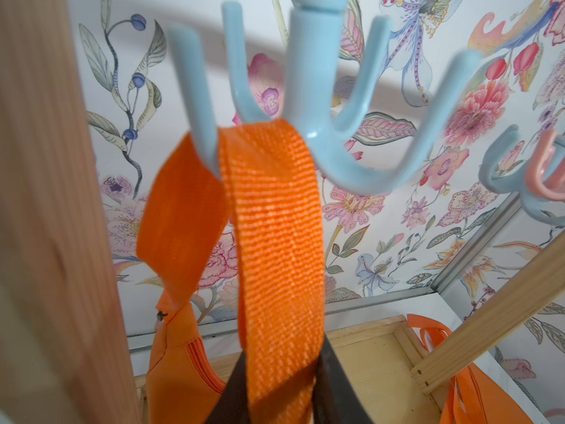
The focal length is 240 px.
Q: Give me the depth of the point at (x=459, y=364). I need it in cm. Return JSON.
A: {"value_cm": 43.5}
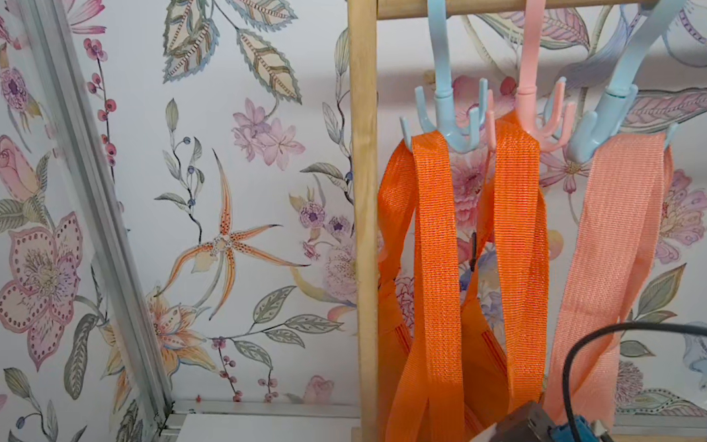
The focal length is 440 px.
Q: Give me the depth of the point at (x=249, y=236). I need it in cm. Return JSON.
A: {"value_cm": 61.7}
